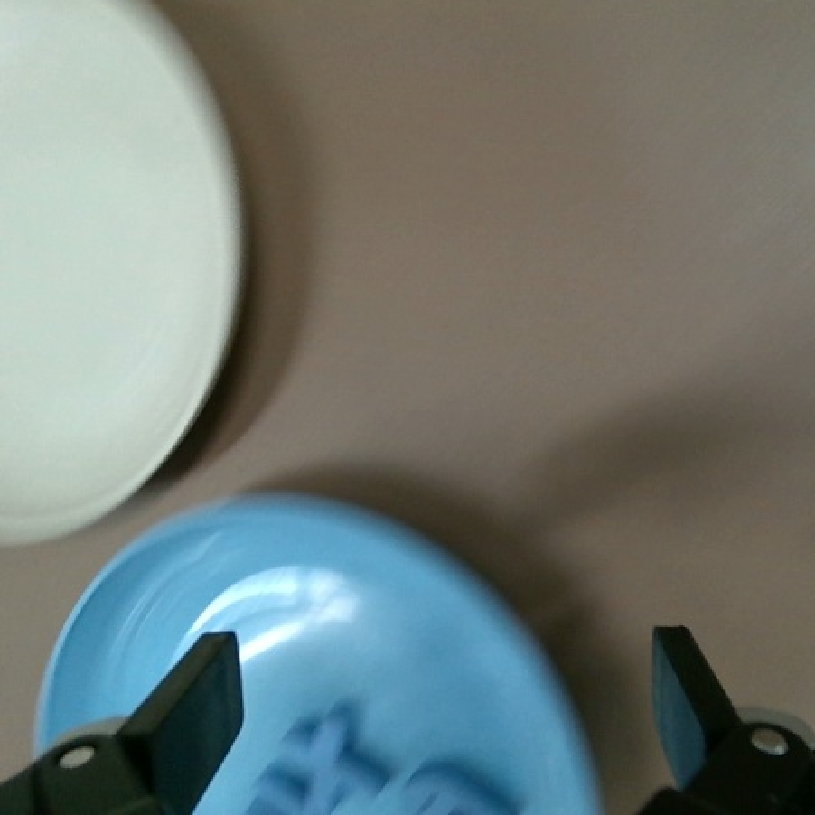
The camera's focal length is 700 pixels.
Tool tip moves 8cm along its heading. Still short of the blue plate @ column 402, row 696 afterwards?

no

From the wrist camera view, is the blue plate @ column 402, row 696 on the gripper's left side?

yes

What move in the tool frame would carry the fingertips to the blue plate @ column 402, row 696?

left by 2.0cm, down by 5.2cm, forward by 6.3cm

